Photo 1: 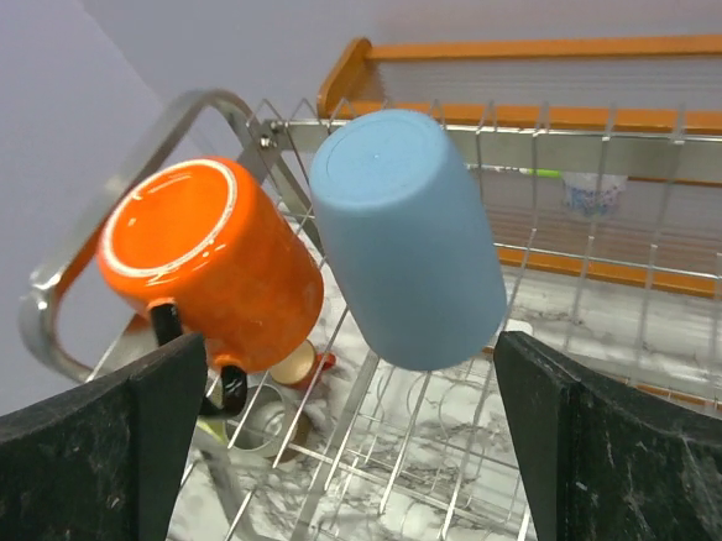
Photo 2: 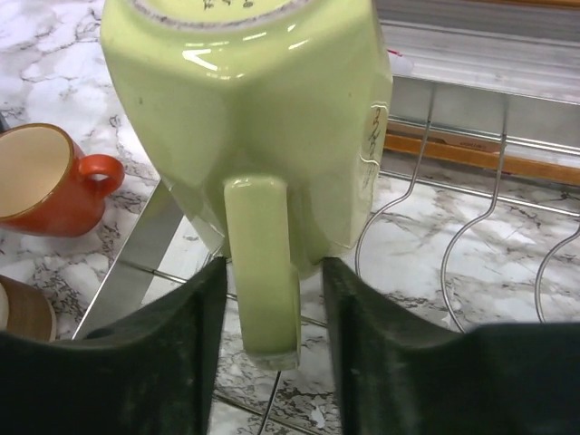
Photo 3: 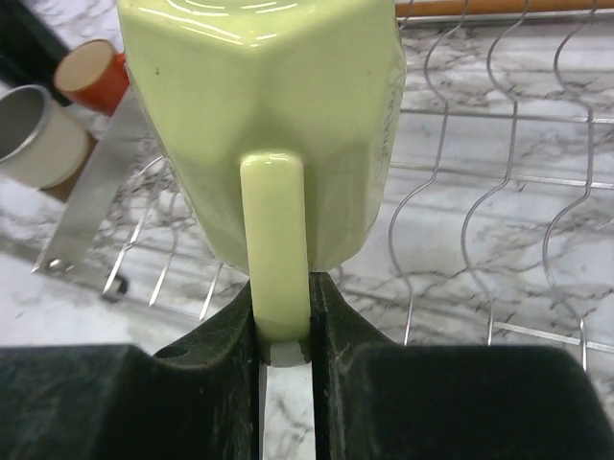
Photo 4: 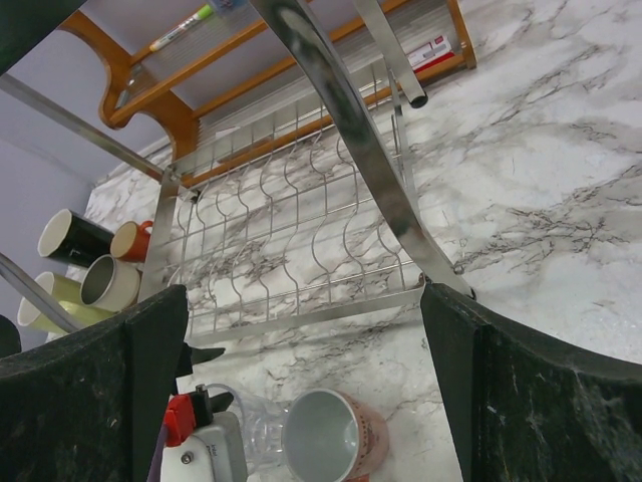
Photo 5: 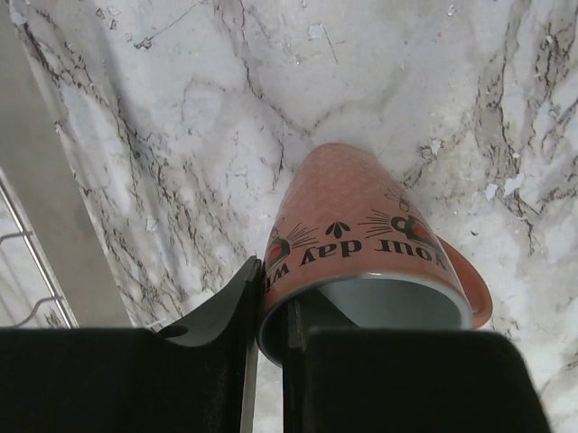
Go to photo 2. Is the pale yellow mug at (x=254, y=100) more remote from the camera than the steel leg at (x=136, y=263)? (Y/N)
N
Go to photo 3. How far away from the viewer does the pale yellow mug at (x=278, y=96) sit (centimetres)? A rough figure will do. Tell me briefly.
Roughly 8 cm.
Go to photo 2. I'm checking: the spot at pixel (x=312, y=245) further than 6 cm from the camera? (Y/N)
Y
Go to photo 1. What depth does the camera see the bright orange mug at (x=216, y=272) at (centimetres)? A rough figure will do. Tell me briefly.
The camera is 21 cm from the bright orange mug at (x=216, y=272).
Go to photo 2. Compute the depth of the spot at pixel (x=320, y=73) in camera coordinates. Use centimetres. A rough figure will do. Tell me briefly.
Its depth is about 7 cm.
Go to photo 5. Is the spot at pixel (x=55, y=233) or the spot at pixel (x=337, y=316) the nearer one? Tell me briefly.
It looks like the spot at pixel (x=337, y=316) is nearer.
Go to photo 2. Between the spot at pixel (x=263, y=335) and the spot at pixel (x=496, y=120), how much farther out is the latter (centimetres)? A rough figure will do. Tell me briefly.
Close to 8 cm.
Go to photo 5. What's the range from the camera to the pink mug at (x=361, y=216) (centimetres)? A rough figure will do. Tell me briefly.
Looks like 11 cm.
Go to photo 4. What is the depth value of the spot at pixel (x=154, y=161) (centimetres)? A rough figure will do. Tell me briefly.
It's 79 cm away.
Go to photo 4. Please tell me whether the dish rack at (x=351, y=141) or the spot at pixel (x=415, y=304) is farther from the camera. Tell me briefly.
The spot at pixel (x=415, y=304), it's more distant.
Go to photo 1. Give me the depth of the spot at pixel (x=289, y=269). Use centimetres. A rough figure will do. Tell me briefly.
Estimated at 25 cm.
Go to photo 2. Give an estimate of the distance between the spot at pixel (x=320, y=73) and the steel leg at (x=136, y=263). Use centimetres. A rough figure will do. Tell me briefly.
I get 12 cm.
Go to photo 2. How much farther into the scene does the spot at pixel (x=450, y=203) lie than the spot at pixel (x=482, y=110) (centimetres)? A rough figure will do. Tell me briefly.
Roughly 4 cm farther from the camera.
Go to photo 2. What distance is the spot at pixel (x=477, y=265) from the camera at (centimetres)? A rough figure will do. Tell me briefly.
Close to 20 cm.
